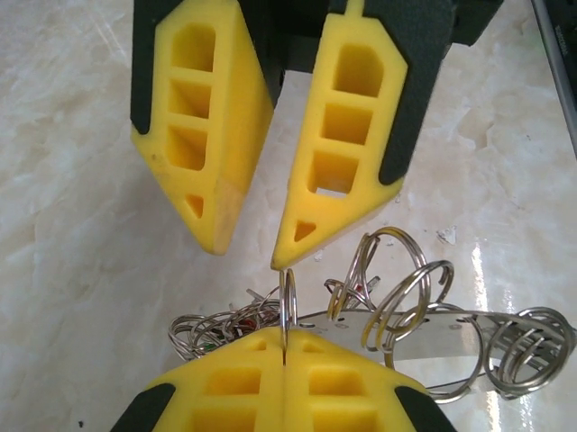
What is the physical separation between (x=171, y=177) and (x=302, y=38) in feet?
0.219

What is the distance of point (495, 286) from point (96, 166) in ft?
1.152

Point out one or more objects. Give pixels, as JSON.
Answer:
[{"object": "keyring", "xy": [424, 324]}]

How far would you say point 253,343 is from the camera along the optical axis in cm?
8.2

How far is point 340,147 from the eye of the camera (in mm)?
80

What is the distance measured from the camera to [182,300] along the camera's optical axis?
0.860 feet

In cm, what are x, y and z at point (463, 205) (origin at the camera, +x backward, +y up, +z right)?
(-27.2, 1.0, 14.0)

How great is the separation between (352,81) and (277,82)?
5.3cm

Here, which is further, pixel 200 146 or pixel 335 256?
pixel 335 256

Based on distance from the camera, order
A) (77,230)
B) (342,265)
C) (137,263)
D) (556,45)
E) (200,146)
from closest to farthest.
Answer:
(200,146)
(342,265)
(137,263)
(77,230)
(556,45)

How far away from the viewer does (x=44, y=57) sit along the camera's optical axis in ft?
1.419

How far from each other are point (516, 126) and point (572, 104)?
0.181 ft

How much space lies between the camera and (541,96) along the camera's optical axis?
1.031 feet

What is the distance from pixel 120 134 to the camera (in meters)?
0.353

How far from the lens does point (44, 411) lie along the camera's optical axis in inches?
9.26

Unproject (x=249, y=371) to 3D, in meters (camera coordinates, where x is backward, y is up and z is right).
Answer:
(-0.072, -0.031, -0.007)

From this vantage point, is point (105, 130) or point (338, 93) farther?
point (105, 130)

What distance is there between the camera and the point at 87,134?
35.8 cm
